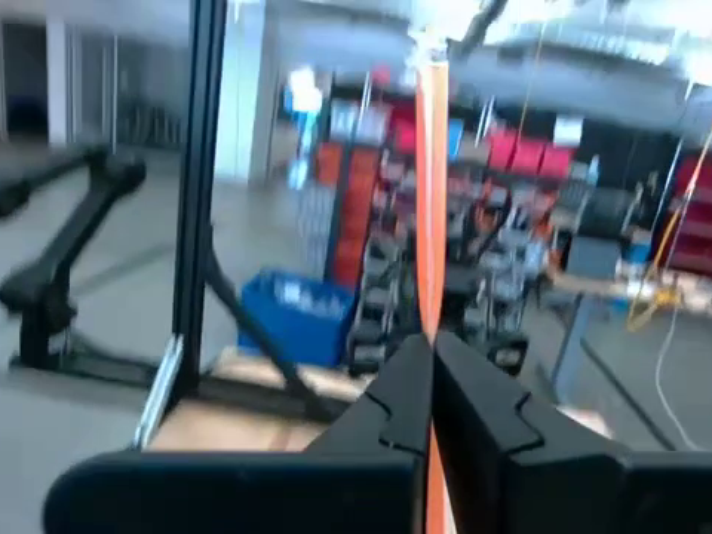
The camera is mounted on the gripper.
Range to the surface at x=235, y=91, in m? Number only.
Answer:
4.800
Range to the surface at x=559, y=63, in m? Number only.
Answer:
4.392
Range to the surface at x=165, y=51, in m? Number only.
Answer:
4.677
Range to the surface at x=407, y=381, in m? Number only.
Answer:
0.077
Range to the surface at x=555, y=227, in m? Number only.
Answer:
2.398
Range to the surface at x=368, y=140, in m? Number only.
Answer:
2.767
